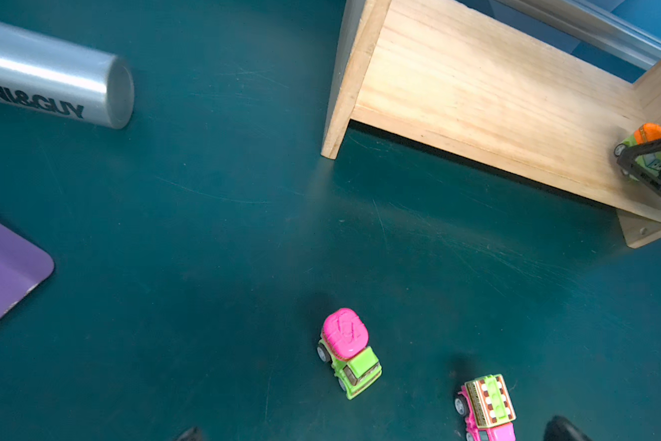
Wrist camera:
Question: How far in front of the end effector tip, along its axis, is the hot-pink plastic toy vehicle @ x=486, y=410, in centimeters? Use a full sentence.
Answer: Counting only the direction the gripper points, the hot-pink plastic toy vehicle @ x=486, y=410 is ahead of the jaw tips by 9.5cm.

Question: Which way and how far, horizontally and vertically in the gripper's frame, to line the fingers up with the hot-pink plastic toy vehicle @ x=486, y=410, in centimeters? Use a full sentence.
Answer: In the end effector's frame, pointing the fingers straight at the hot-pink plastic toy vehicle @ x=486, y=410 calls for a shift of 8.0cm to the right and 10.9cm down.

